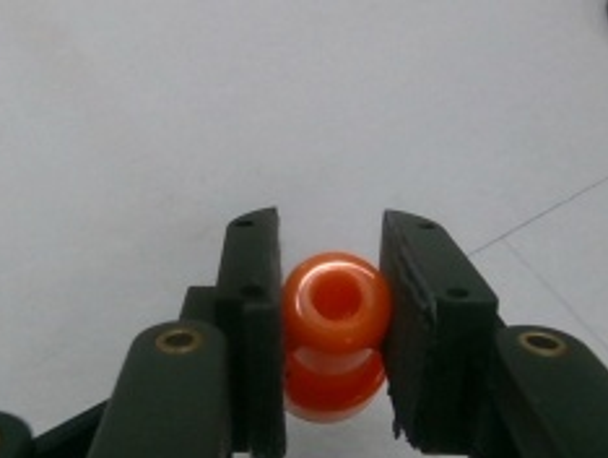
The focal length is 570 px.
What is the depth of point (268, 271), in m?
0.09
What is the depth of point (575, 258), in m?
0.17
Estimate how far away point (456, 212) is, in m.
0.18
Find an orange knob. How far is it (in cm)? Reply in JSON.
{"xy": [333, 290], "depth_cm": 10.5}
